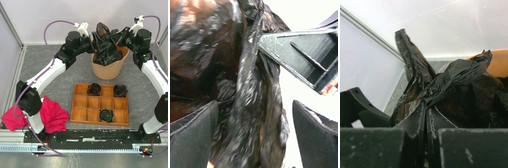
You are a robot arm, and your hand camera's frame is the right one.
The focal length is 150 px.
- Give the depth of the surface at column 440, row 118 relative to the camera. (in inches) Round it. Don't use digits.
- four inches
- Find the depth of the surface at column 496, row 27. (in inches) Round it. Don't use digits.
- seventeen inches
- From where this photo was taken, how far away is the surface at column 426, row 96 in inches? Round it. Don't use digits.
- six inches
